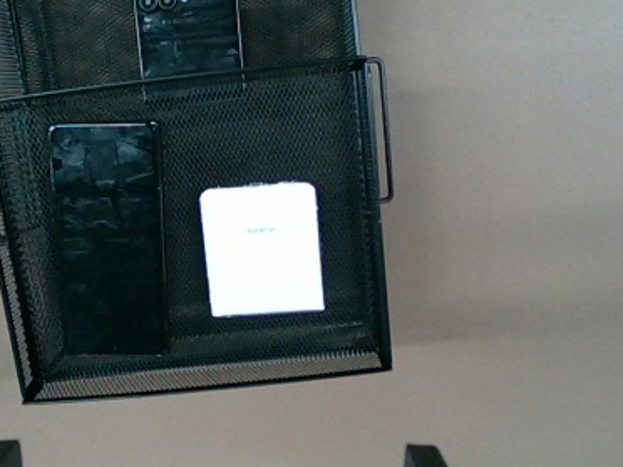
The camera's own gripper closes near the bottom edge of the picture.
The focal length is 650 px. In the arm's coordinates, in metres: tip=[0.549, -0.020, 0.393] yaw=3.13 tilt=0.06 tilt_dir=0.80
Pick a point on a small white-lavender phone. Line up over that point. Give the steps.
Small white-lavender phone: pixel (262, 250)
Spot straight below the gripper: (258, 255)
Error right in the picture ≈ 0.003 m
Error up in the picture ≈ 0.004 m
Picture right, in the arm's axes = (cos(yaw), sin(yaw)) = (cos(3.13), sin(3.13)) = (-1.000, 0.012)
Picture up, in the arm's axes = (-sin(yaw), cos(yaw)) = (-0.012, -1.000)
Move = error right × picture right + error up × picture up = 0.003 × (-1.000, 0.012) + 0.004 × (-0.012, -1.000) = (-0.003, -0.004) m
Target = tip + move = (0.549, -0.020) + (-0.003, -0.004) = (0.546, -0.024) m
Distance to move = √((-0.003)² + (-0.004)²) = 0.005 m
Lined up to begin with (within 0.02 m)? 0.005 < 0.02, so yes
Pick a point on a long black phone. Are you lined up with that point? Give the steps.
Long black phone: pixel (109, 238)
Spot straight below the gripper: (258, 255)
Error right in the picture ≈ -0.097 m
Error up in the picture ≈ 0.010 m
Picture right, in the arm's axes = (cos(yaw), sin(yaw)) = (cos(3.13), sin(3.13)) = (-1.000, 0.012)
Picture up, in the arm's axes = (-sin(yaw), cos(yaw)) = (-0.012, -1.000)
Move = error right × picture right + error up × picture up = -0.097 × (-1.000, 0.012) + 0.010 × (-0.012, -1.000) = (0.097, -0.011) m
Target = tip + move = (0.549, -0.020) + (0.097, -0.011) = (0.646, -0.031) m
Distance to move = √(0.097² + (-0.011)²) = 0.098 m
Lined up (within 0.02 m)? 0.098 ≥ 0.02, so no
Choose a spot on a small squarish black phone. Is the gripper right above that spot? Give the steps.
Small squarish black phone: pixel (188, 29)
Spot straight below the gripper: (258, 255)
Error right in the picture ≈ -0.049 m
Error up in the picture ≈ 0.148 m
Picture right, in the arm's axes = (cos(yaw), sin(yaw)) = (cos(3.13), sin(3.13)) = (-1.000, 0.012)
Picture up, in the arm's axes = (-sin(yaw), cos(yaw)) = (-0.012, -1.000)
Move = error right × picture right + error up × picture up = -0.049 × (-1.000, 0.012) + 0.148 × (-0.012, -1.000) = (0.047, -0.149) m
Target = tip + move = (0.549, -0.020) + (0.047, -0.149) = (0.596, -0.169) m
Distance to move = √(0.047² + (-0.149)²) = 0.156 m
Lined up (within 0.02 m)? 0.156 ≥ 0.02, so no
